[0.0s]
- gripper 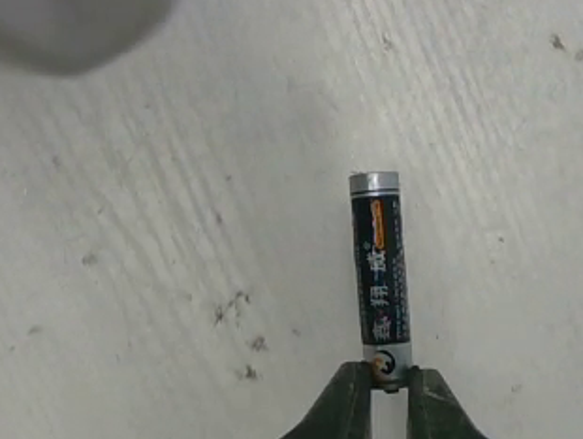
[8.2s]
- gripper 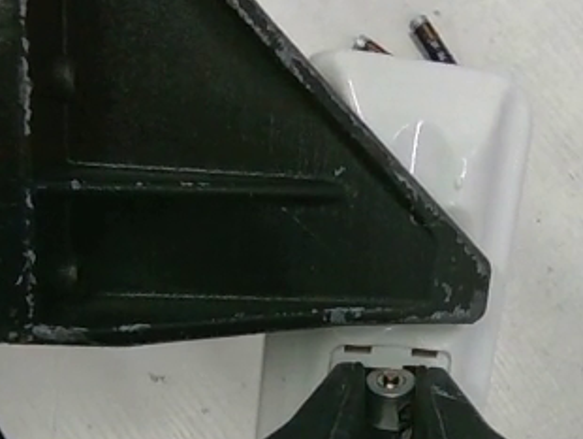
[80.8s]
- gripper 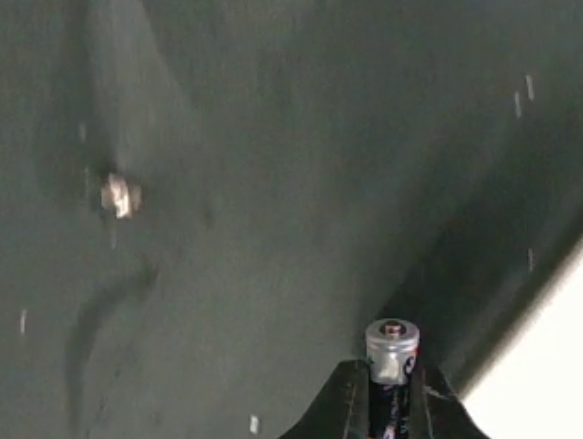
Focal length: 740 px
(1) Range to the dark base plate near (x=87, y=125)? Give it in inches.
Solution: 5.9
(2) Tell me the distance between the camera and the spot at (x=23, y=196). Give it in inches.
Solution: 6.2
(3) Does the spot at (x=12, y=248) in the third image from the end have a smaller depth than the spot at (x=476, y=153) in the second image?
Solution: no
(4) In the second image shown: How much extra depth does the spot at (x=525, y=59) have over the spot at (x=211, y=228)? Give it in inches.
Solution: 8.8
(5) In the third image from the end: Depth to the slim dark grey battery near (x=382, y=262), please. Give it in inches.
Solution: 5.8
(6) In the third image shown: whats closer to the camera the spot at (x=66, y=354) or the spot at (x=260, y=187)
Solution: spot at (x=260, y=187)
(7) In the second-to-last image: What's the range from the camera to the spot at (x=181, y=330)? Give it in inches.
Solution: 4.8
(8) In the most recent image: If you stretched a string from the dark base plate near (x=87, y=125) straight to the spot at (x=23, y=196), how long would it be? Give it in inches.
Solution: 0.9
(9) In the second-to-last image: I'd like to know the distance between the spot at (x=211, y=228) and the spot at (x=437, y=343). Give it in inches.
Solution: 2.0
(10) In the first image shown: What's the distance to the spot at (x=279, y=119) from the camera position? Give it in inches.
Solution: 7.0
